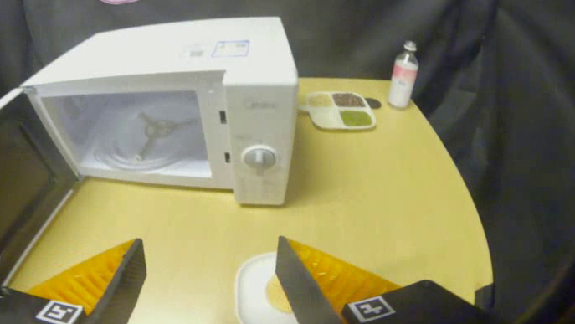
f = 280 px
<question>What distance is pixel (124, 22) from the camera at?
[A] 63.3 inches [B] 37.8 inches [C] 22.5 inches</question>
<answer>C</answer>
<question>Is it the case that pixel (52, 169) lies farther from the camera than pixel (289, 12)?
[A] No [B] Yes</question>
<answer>A</answer>
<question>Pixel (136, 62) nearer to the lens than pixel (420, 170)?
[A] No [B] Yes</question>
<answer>B</answer>
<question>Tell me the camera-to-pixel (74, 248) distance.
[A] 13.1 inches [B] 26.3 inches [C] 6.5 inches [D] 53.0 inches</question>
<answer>A</answer>
